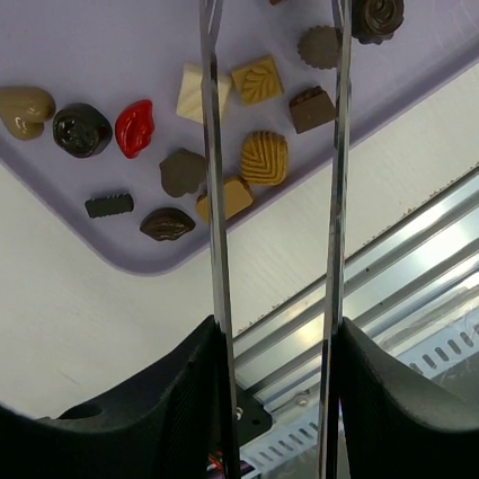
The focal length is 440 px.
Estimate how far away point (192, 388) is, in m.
0.09
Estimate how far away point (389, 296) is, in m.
0.31
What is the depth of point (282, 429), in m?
0.37
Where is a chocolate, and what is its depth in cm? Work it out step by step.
Position in the image: (312, 109)
Edges: (291, 116), (330, 101)
Size in the image = sqrt((330 - 291)^2 + (116 - 101)^2) = 42 px
Physical size: about 2.1 cm
Depth = focal length * physical size / size in the image = 440 * 2.1 / 42 = 22.0 cm
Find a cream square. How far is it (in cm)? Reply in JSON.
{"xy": [189, 107], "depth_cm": 22.6}
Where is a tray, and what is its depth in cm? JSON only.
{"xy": [101, 53], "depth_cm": 22.5}
